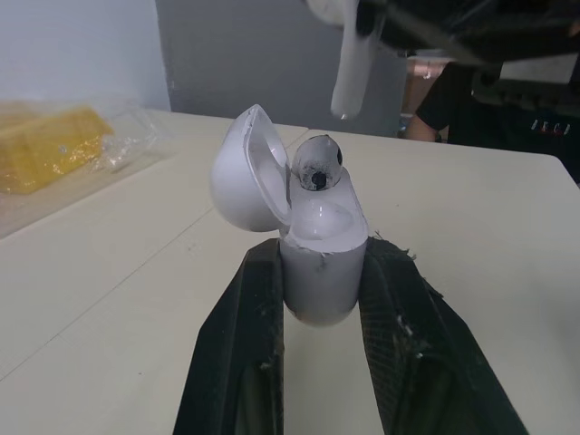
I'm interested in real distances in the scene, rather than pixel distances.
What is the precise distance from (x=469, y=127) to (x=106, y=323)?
0.87m

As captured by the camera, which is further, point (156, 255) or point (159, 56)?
point (159, 56)

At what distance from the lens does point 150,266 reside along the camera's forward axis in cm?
30.6

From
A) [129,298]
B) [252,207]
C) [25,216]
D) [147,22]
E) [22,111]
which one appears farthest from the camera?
[147,22]

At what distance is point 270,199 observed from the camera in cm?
7.7

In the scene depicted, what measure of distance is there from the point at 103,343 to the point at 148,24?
75.3cm

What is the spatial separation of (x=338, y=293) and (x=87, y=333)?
0.761ft

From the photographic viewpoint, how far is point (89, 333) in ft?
0.80

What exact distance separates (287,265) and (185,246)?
27.0cm

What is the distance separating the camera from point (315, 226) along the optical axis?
0.08m

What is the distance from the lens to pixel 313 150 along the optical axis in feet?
0.29

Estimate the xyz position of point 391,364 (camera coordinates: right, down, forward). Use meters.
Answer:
(0.019, 0.027, 0.066)

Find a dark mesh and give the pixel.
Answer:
(319, 178)

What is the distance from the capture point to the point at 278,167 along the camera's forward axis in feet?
0.28

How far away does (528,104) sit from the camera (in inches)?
4.75

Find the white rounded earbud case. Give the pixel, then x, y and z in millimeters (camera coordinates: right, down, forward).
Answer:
[323,273], at (7, 12, 77)

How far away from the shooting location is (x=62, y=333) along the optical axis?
0.24m

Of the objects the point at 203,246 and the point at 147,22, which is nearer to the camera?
the point at 203,246

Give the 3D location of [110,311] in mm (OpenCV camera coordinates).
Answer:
(-134, 69, 262)
